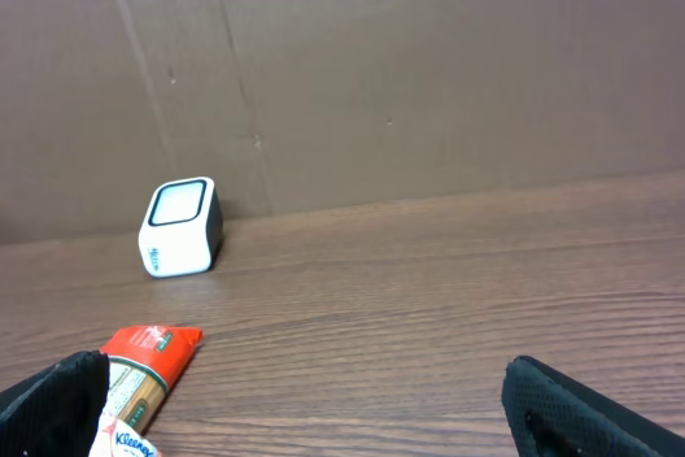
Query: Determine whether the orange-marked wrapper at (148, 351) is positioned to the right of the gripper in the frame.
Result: No
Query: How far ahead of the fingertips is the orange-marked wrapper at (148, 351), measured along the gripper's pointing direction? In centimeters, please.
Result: Around 20.6 centimeters to go.
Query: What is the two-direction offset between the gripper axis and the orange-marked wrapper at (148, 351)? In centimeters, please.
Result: It's 13.5 centimeters left and 17.7 centimeters down.
